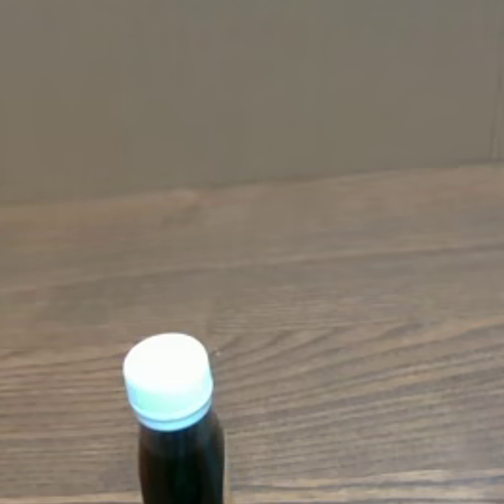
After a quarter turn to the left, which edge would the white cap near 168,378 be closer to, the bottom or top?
Bottom.
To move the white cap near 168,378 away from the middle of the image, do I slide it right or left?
Left.
